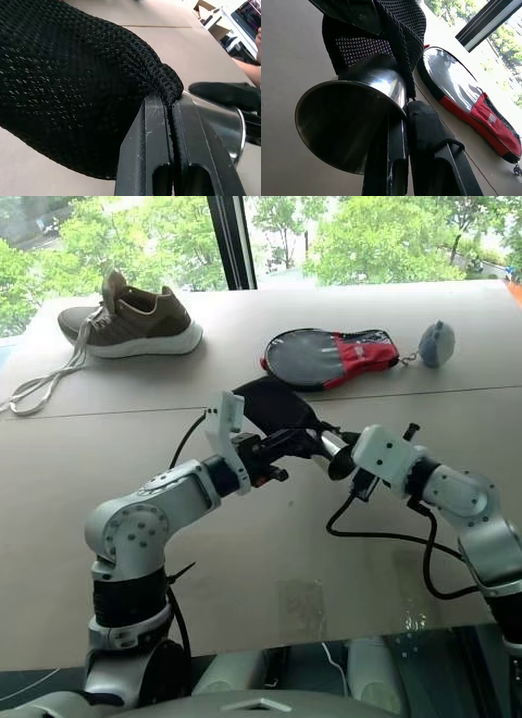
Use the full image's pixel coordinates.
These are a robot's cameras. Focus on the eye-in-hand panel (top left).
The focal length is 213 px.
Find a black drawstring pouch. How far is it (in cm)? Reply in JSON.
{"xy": [53, 80], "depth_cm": 9.5}
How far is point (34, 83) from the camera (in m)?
0.092
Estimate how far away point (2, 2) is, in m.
0.111
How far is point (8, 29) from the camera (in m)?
0.099
